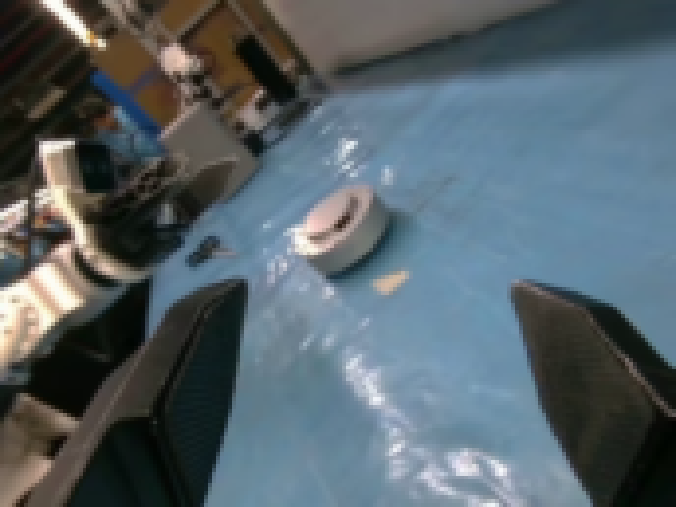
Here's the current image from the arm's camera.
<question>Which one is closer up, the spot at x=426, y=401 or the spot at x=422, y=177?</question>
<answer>The spot at x=426, y=401</answer>
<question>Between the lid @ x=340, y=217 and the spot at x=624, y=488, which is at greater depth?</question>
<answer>The lid @ x=340, y=217</answer>
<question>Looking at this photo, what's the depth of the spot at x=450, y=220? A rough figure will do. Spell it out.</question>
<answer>Thirty-one centimetres</answer>
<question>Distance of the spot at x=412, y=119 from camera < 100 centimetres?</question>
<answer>Yes</answer>
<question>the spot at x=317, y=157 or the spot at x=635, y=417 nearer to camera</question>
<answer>The spot at x=635, y=417</answer>
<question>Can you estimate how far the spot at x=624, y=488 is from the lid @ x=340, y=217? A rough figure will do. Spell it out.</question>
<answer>Twenty-nine centimetres</answer>
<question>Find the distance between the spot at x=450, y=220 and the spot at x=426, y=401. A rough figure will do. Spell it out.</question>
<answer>Fourteen centimetres</answer>
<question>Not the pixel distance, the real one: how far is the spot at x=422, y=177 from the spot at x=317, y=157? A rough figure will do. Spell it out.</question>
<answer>Twenty-six centimetres</answer>
